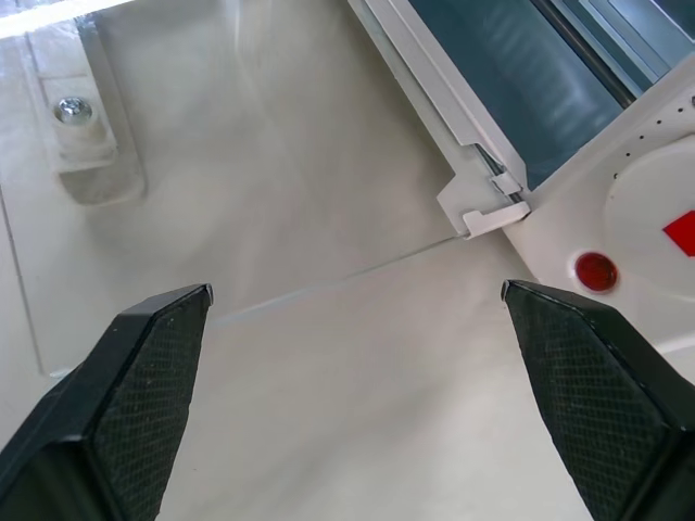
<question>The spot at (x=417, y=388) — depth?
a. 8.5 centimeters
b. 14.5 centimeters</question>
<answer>b</answer>
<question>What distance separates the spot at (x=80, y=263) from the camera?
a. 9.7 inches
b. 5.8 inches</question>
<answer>b</answer>
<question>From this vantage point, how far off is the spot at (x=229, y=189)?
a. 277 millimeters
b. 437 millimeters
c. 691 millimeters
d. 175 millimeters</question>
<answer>d</answer>
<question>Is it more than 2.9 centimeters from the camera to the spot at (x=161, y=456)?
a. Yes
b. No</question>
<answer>a</answer>
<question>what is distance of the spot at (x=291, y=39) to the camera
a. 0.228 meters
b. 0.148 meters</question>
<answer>a</answer>
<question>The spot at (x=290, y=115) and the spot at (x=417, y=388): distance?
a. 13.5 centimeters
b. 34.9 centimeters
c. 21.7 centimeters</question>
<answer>a</answer>
